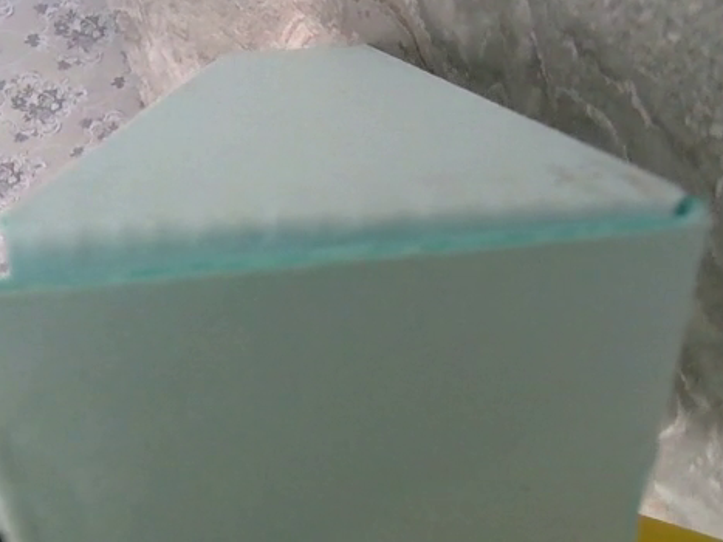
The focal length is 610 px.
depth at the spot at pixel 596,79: 10.4 cm
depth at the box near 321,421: 4.9 cm
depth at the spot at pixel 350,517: 5.2 cm
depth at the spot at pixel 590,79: 10.5 cm
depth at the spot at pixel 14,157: 60.7 cm
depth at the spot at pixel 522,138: 7.0 cm
